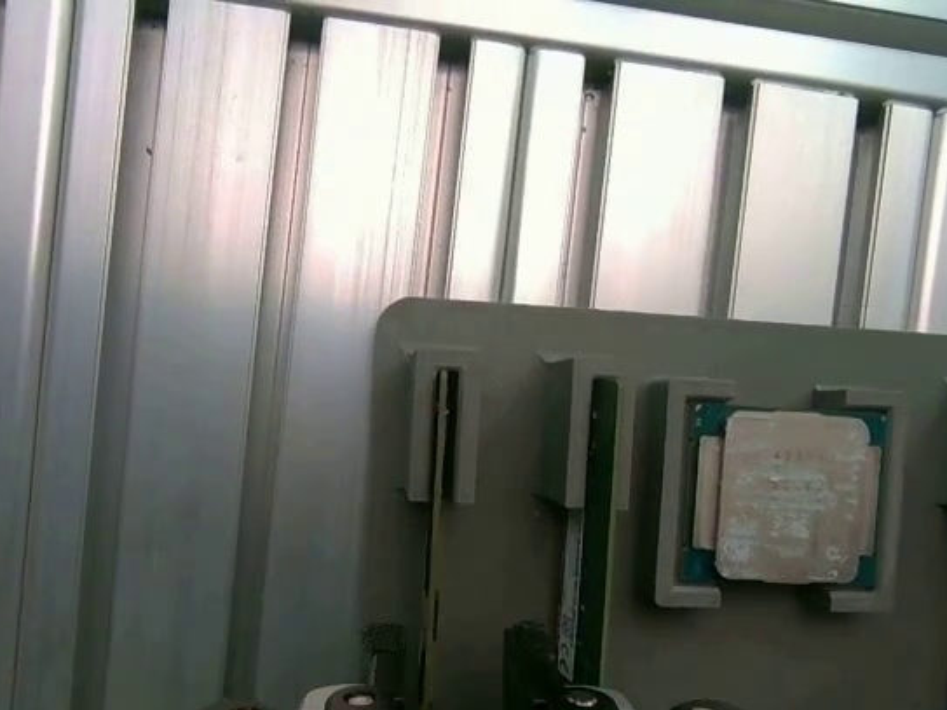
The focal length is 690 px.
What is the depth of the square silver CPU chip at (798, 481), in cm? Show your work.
Physical size ≈ 4.3 cm
Edges: (790, 583), (804, 412)
Size in pixels = sqrt((804 - 790)^2 + (583 - 412)^2) = 172 px
Depth = focal length * physical size / size in pixels = 690 * 4.3 / 172 = 17.2 cm
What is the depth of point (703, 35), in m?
0.189
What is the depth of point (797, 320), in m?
0.192
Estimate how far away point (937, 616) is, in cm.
18.9
